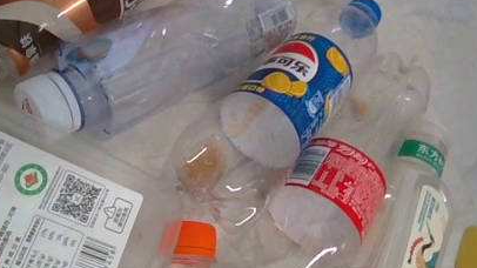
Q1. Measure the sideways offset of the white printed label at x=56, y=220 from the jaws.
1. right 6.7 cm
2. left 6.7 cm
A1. 2. left 6.7 cm

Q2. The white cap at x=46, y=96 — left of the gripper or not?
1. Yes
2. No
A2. 1. Yes

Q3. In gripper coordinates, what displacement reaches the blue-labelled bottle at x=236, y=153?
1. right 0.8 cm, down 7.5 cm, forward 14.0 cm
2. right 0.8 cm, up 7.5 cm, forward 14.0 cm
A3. 1. right 0.8 cm, down 7.5 cm, forward 14.0 cm

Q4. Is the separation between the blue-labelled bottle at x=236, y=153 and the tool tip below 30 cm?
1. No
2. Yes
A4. 2. Yes

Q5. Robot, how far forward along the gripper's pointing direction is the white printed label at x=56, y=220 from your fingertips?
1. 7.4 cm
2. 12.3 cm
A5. 1. 7.4 cm

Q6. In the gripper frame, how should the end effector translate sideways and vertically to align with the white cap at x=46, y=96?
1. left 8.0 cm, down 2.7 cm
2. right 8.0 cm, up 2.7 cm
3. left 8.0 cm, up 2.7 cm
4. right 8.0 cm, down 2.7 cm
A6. 1. left 8.0 cm, down 2.7 cm

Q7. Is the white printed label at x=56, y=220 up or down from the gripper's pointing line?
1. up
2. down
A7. 2. down

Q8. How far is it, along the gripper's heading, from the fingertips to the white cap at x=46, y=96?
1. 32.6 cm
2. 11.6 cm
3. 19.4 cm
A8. 2. 11.6 cm

